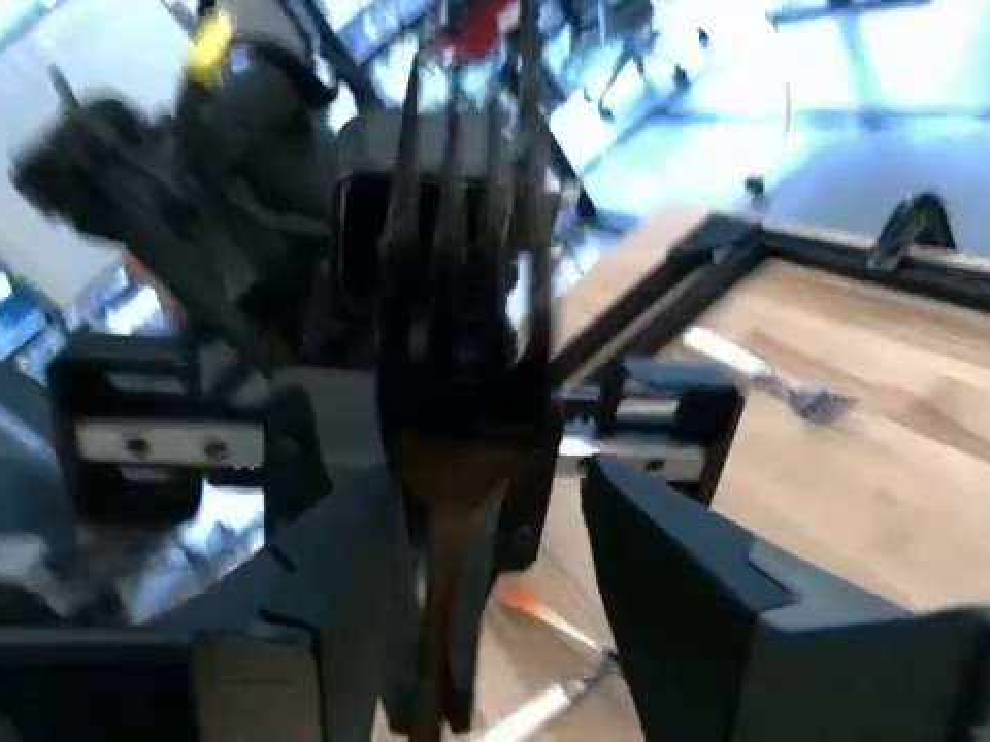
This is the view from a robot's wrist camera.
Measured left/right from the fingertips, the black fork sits five millimetres to the left.
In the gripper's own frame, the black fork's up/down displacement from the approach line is fourteen millimetres up.
